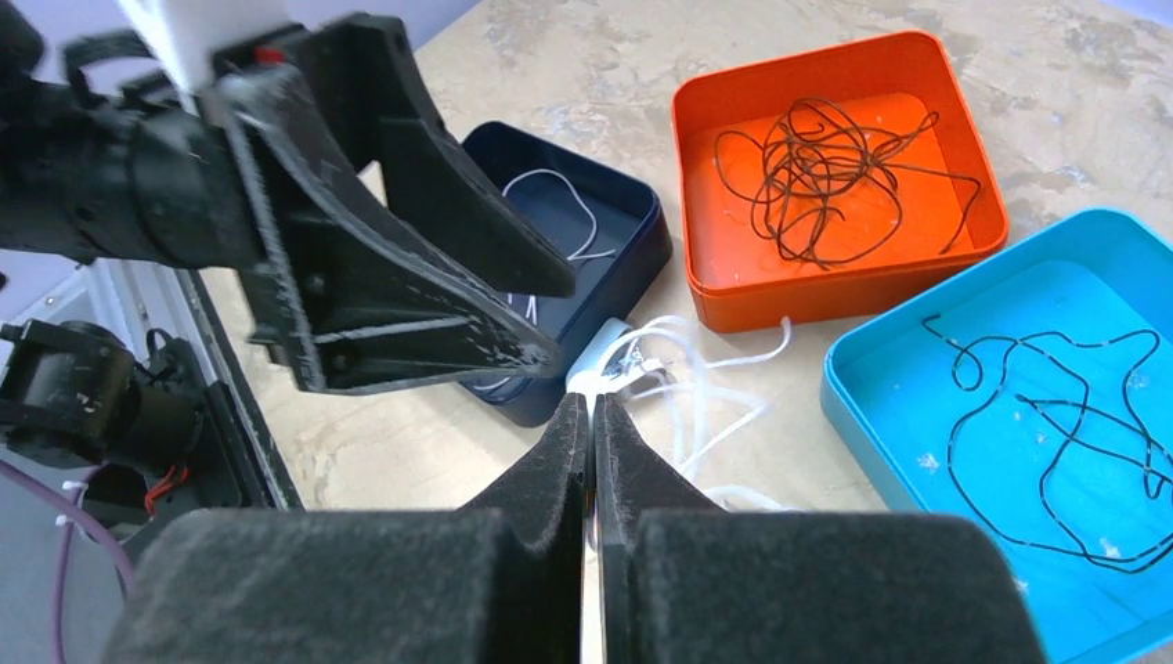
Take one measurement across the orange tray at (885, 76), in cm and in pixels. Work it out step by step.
Physical size ≈ 19.7 cm
Edges: (684, 217), (984, 151)
Apparent size = √((984 − 684)² + (217 − 151)²) = 307 px
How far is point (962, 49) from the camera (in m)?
0.461
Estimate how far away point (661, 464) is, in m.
0.097
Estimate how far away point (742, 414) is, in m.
0.391
